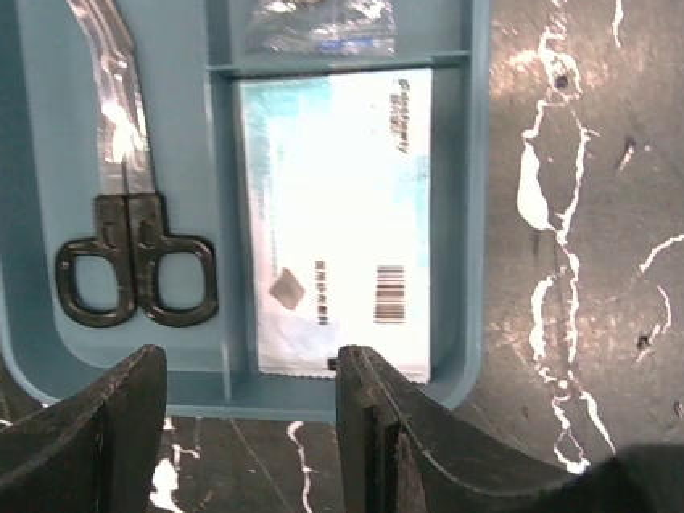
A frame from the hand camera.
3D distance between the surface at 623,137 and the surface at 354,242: 8.7 centimeters
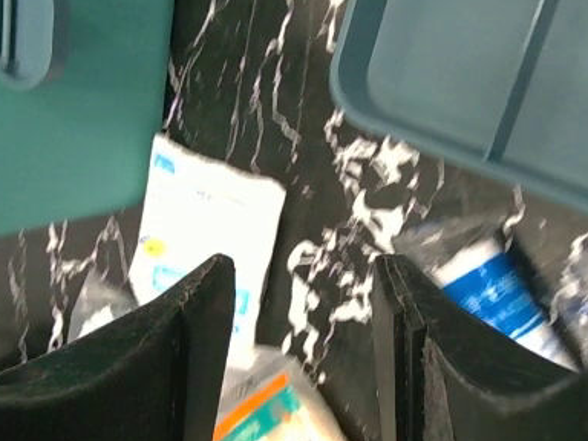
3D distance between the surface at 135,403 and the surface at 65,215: 27.1 centimeters
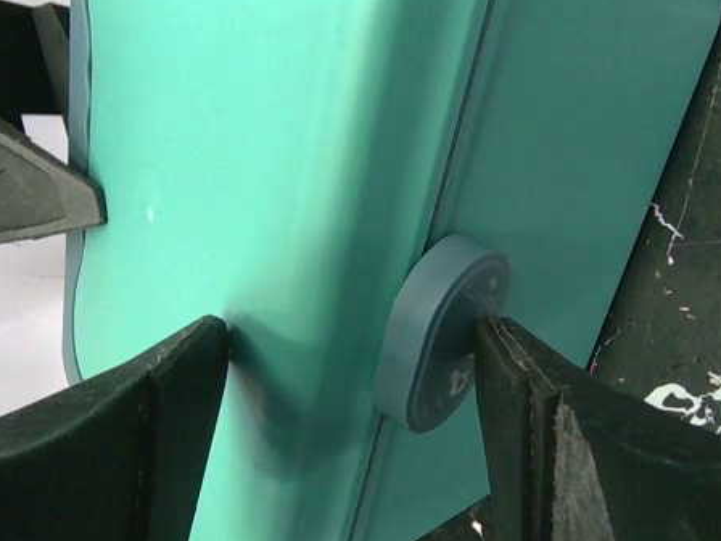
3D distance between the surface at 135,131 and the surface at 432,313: 10.4 centimeters
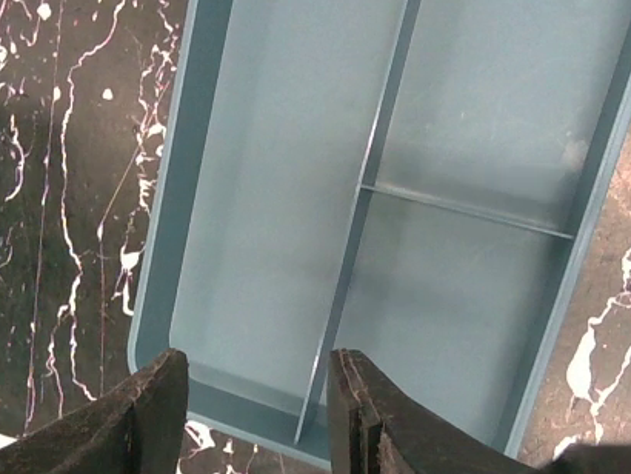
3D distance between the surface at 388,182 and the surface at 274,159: 4.7 centimeters
